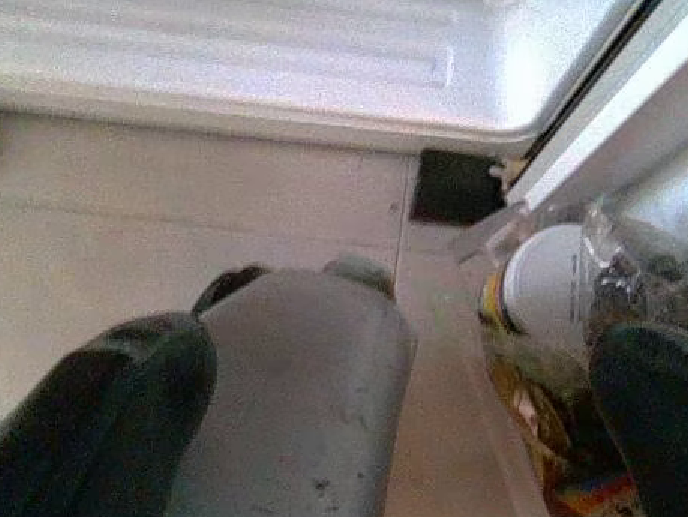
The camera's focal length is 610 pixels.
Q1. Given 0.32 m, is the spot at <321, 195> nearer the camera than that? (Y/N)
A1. N.

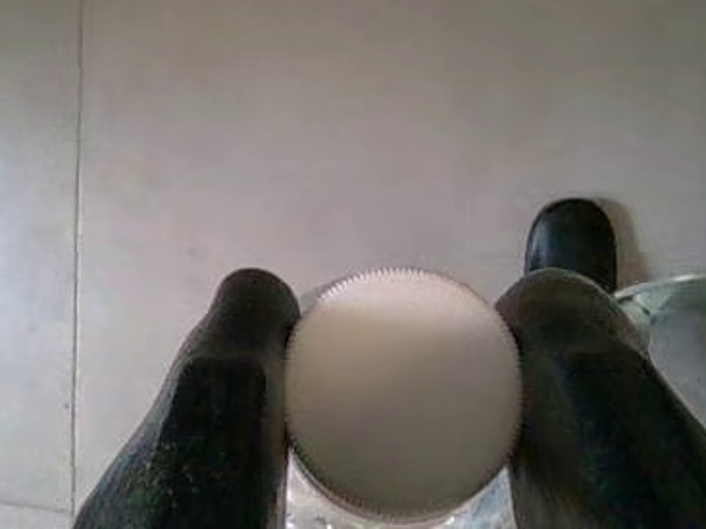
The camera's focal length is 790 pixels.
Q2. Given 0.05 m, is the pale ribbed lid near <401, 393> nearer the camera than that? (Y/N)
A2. N.

